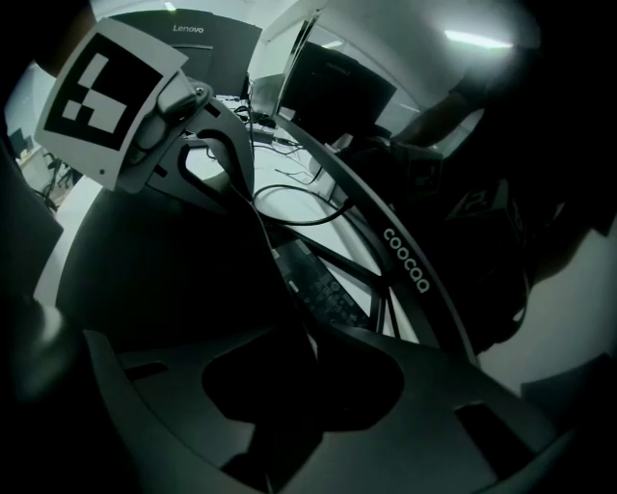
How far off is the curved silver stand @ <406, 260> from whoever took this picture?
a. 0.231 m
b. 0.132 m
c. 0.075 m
c

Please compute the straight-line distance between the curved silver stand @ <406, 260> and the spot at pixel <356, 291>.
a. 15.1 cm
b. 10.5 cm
b

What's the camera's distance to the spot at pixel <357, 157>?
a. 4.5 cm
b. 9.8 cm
b

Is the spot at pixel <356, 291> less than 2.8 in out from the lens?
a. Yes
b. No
b

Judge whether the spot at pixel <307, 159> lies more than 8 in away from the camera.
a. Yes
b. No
a

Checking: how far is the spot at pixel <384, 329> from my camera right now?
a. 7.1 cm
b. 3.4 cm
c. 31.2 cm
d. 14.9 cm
d

